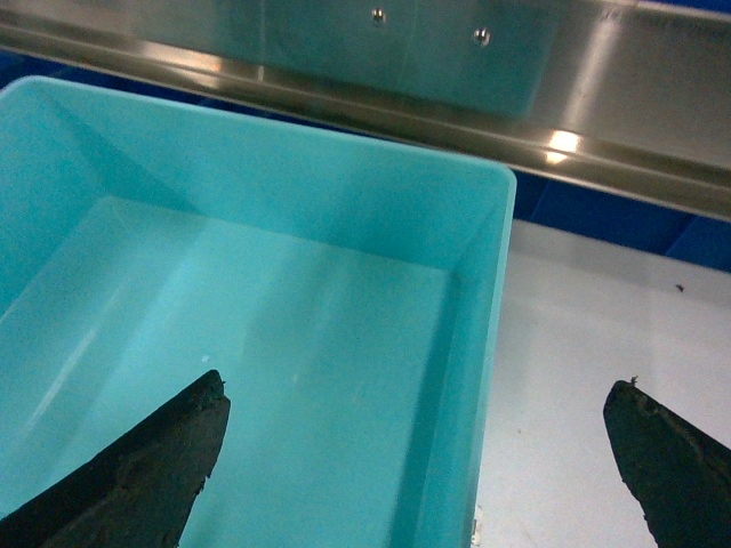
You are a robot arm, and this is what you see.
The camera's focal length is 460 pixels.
Q1. the turquoise bin at (184, 240) less than 400 mm from the end effector fingertips
Reply YES or NO.
A1. YES

